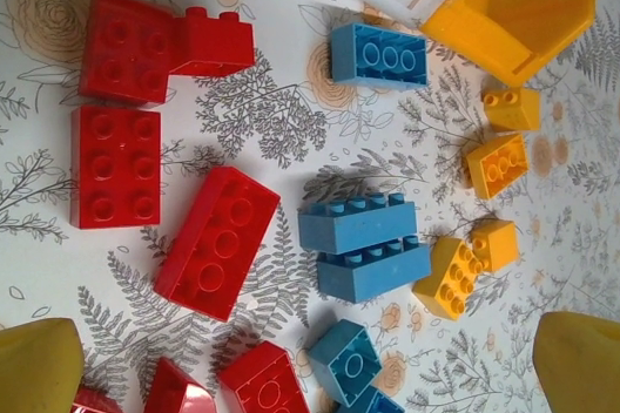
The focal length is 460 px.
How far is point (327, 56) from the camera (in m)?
0.273
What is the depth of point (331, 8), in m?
0.276
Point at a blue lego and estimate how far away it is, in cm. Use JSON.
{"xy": [373, 56], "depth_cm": 27.0}
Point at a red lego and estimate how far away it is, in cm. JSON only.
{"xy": [215, 249], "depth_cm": 20.5}
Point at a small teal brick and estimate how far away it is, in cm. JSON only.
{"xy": [345, 364], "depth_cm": 24.9}
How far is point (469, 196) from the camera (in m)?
0.357
